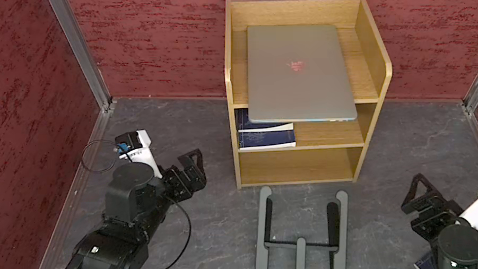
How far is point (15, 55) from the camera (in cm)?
83.9
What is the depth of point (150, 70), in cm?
118.9
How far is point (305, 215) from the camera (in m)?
0.981
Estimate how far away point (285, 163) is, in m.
1.050
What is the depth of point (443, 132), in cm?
115.8
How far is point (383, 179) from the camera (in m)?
1.053
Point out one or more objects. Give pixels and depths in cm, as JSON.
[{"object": "black laptop stand", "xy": [301, 261], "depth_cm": 86.2}]
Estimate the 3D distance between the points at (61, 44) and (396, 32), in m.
0.914
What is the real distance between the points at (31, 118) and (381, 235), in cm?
88.6
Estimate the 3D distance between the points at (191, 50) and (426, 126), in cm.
74.4
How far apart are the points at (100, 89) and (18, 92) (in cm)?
36.1
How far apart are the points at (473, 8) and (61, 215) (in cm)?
122.6
